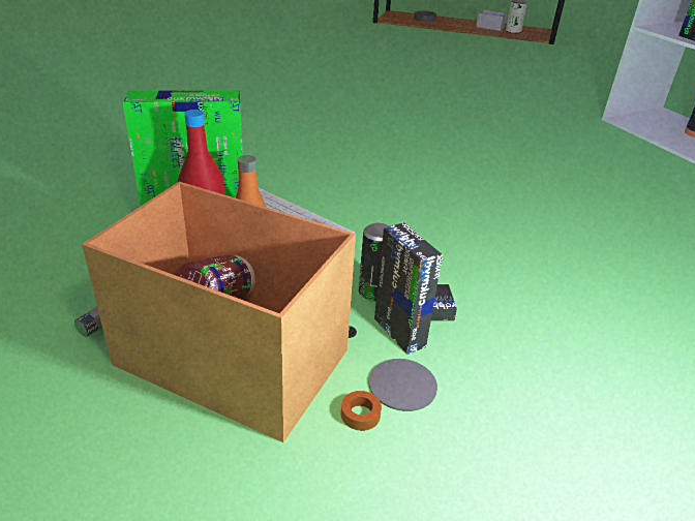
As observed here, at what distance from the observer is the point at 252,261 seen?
0.92 m

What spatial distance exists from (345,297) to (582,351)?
0.41 meters

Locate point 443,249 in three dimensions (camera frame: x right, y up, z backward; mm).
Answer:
(190, 21, -1189)

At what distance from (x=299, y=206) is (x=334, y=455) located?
0.65 m

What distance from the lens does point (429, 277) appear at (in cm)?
86.5

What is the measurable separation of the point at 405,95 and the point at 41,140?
1069mm

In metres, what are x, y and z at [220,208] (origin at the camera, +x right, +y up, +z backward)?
(-0.192, 0.079, -0.893)

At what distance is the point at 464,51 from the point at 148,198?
1650 millimetres

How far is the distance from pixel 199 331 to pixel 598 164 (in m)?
1.20

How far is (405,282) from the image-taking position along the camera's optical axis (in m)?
0.89

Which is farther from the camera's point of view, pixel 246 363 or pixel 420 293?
pixel 420 293

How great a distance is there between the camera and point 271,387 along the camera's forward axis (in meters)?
0.74

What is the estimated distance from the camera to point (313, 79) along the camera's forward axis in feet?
6.52

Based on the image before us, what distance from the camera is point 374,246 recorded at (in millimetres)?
974

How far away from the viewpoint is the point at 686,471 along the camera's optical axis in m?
0.79

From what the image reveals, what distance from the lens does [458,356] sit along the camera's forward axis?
946mm

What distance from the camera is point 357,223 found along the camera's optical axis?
1.25 meters

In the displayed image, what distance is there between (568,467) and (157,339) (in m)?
0.57

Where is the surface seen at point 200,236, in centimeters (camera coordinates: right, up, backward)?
(-23.6, 3.9, -94.6)
